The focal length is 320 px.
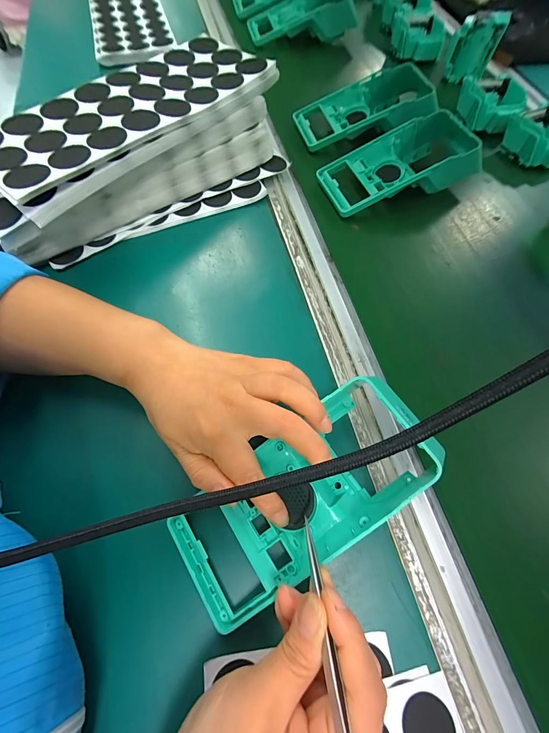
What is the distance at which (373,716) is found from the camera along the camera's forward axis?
125 mm

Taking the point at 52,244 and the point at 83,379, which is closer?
the point at 83,379

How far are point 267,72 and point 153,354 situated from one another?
33.3 centimetres

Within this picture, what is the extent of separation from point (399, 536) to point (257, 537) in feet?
0.34

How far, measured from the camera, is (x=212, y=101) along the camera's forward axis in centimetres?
31.4

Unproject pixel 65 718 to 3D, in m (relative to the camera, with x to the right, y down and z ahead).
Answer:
(-0.100, 0.168, 0.150)

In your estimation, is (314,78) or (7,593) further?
(314,78)

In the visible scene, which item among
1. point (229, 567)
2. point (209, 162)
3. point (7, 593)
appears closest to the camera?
point (7, 593)

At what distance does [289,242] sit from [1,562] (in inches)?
13.10

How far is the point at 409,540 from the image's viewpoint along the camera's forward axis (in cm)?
22.7

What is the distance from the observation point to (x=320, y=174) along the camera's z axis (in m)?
0.39

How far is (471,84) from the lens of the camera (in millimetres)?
439

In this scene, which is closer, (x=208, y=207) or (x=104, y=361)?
(x=104, y=361)

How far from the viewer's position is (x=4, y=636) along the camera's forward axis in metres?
0.14

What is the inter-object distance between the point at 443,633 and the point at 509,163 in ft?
1.79

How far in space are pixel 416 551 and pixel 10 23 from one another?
5.757 ft

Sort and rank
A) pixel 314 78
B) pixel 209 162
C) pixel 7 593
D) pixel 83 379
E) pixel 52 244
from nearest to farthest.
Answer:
1. pixel 7 593
2. pixel 83 379
3. pixel 52 244
4. pixel 209 162
5. pixel 314 78

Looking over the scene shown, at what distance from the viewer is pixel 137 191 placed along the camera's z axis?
1.054ft

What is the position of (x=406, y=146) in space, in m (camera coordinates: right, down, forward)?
(0.166, -0.277, 0.397)

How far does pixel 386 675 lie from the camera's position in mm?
192

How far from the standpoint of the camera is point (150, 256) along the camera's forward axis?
0.34m

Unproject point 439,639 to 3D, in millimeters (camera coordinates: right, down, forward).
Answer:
(106, 175, 203)

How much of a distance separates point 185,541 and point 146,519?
0.11m
